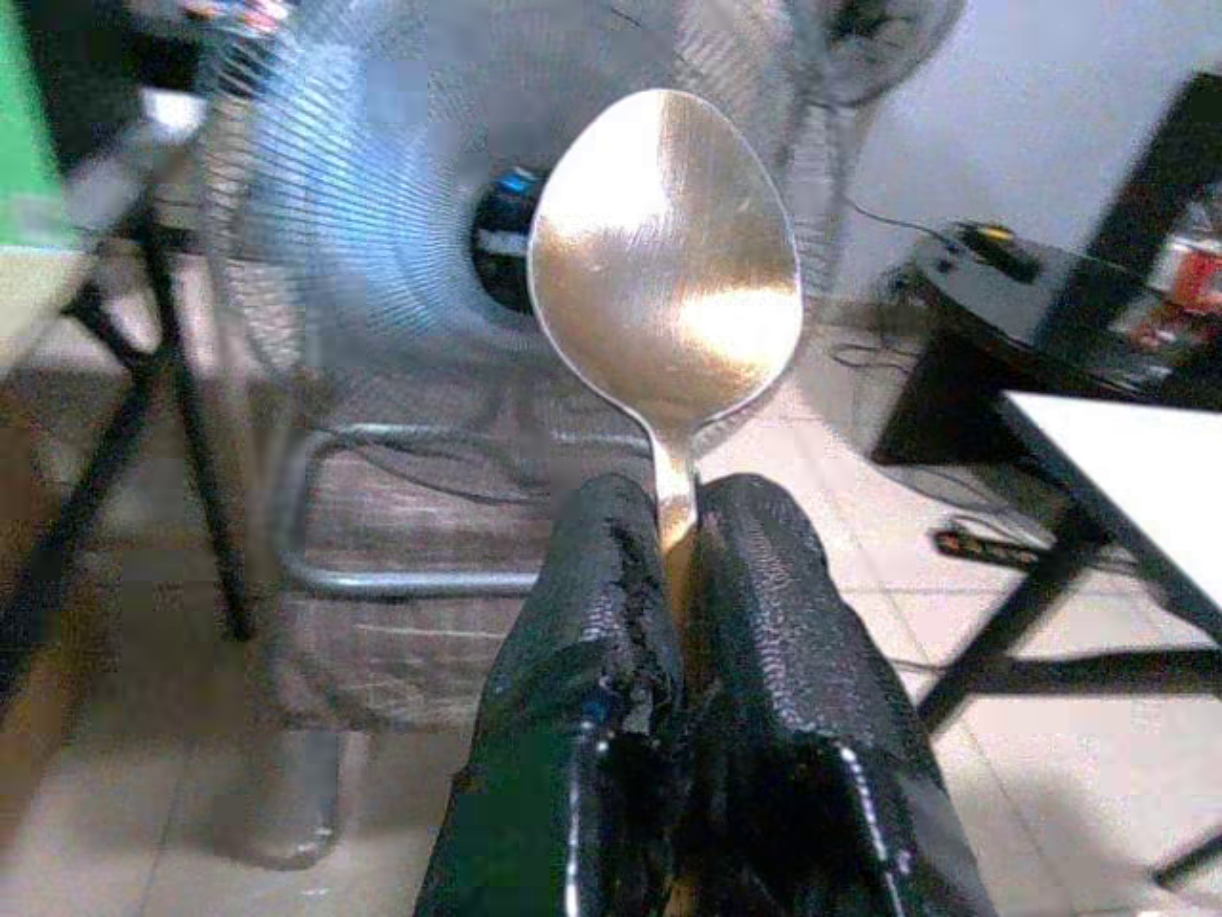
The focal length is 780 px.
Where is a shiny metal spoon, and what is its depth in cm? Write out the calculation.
Location: (667, 260)
Edges: (593, 389), (798, 295)
Size in the image = sqrt((798 - 593)**2 + (389 - 295)**2) = 226 px
Physical size ~ 3.7 cm
Depth = focal length * physical size / size in the image = 780 * 3.7 / 226 = 12.8 cm
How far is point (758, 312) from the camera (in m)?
0.122
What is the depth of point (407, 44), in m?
0.448
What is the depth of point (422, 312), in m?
0.502
